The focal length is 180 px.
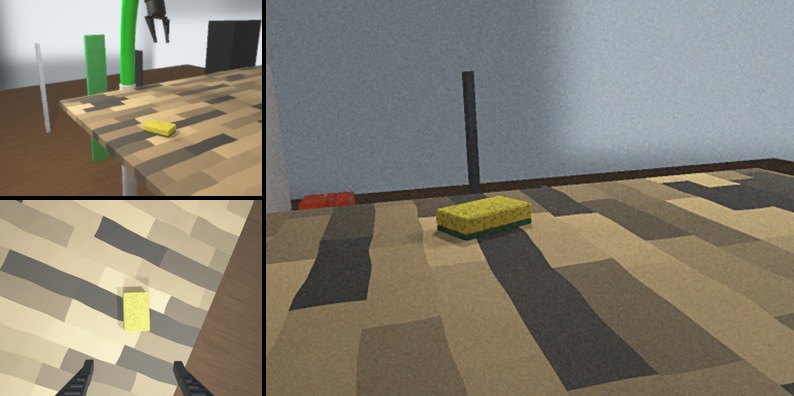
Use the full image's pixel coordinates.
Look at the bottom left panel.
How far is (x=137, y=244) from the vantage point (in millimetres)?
436

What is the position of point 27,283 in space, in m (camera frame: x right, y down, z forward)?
(-0.239, -0.034, 0.407)

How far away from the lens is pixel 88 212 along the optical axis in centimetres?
42.0

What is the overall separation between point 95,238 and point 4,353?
0.341m

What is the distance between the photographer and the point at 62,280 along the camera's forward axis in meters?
0.417

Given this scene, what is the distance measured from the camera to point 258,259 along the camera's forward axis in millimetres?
1416

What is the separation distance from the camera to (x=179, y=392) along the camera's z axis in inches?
53.62

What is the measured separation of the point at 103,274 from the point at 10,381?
0.330 metres

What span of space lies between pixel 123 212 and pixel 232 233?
0.292 metres

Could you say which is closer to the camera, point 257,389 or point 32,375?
point 32,375

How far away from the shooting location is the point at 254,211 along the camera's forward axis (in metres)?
1.401

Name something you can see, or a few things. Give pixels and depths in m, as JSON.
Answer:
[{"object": "sponge", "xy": [136, 311], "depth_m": 0.415}]

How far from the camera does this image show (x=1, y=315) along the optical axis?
1.320 feet

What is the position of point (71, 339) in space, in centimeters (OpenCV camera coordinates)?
(-14.2, 10.0, 42.3)

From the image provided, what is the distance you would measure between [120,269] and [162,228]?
15.0 centimetres

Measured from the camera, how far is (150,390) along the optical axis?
450mm

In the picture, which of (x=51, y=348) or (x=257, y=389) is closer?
(x=51, y=348)
